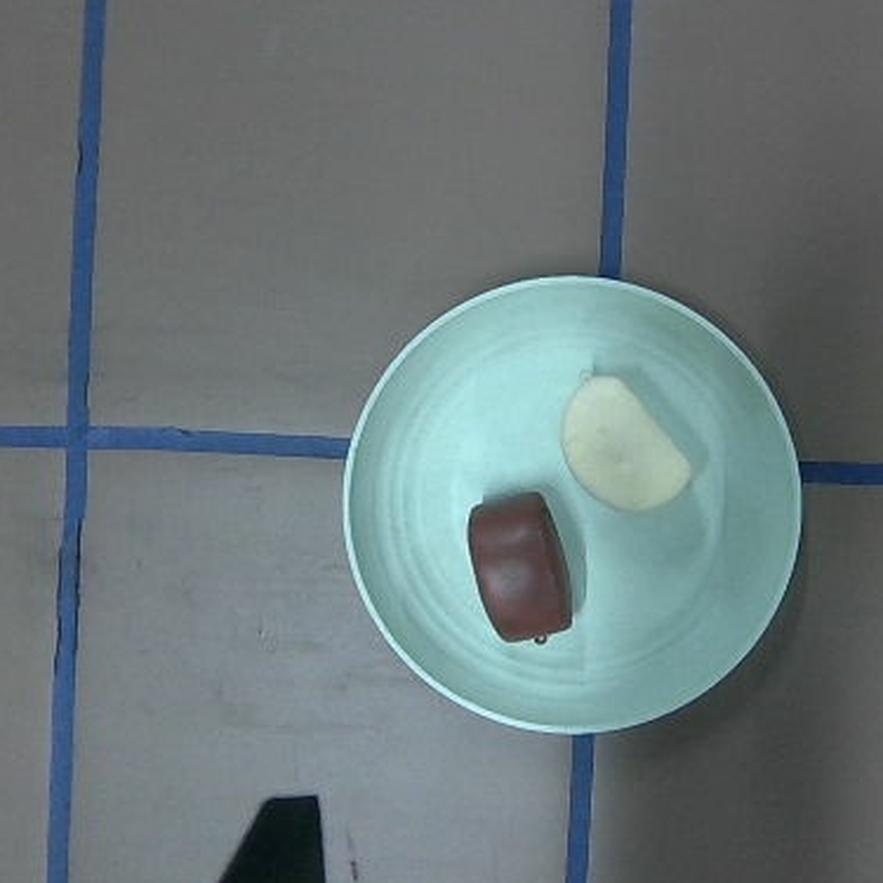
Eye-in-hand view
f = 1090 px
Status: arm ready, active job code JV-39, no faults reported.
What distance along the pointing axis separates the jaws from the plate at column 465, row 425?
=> About 34.3 centimeters
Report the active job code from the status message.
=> The active job code is JV-39.
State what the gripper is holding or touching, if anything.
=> The gripper doesn't appear to be holding or touching anything.
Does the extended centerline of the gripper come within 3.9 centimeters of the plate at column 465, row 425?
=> Nope
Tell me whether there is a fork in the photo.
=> No, there isn't.
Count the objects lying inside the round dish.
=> There are two objects inside the dish.
